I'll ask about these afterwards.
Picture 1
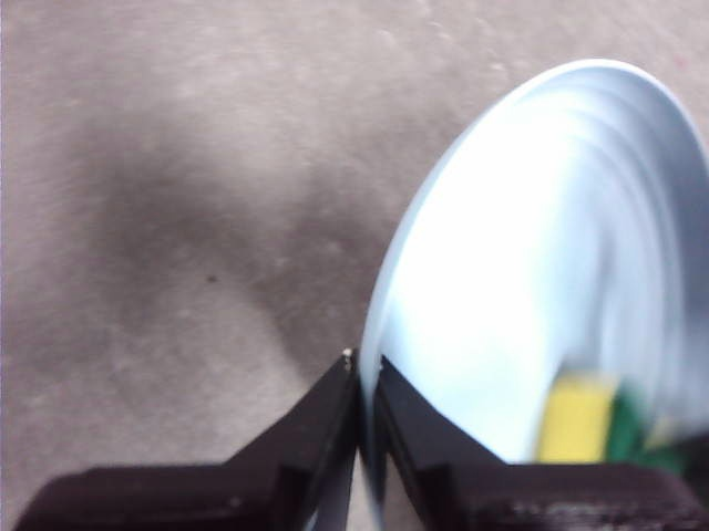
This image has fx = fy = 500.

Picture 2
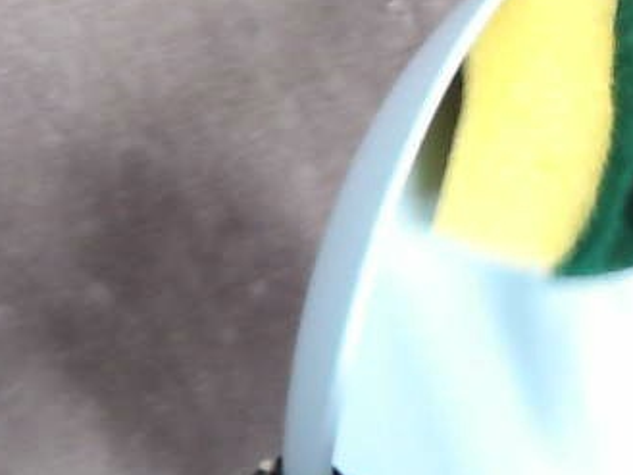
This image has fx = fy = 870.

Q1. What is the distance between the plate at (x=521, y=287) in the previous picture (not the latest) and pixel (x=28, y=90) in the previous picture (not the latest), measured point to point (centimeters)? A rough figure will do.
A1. 25 centimetres

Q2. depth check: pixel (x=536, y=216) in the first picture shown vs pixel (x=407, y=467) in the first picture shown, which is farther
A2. pixel (x=536, y=216) in the first picture shown

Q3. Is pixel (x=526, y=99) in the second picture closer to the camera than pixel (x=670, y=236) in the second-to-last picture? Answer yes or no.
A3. yes

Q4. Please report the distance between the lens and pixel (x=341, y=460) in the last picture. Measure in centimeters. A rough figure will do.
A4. 14 centimetres

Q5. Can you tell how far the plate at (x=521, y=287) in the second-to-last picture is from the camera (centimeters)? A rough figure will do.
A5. 18 centimetres

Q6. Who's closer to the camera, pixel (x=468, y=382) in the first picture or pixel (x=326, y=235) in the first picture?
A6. pixel (x=468, y=382) in the first picture

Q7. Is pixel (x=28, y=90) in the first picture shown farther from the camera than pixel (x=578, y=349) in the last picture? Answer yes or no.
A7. yes

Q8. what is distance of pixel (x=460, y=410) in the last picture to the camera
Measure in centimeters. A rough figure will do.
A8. 16 centimetres

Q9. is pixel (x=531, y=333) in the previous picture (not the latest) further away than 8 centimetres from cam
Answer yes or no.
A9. yes

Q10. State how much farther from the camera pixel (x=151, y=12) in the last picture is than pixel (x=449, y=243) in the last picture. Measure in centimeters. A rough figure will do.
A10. 14 centimetres

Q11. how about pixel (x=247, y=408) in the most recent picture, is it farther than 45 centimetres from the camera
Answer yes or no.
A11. no

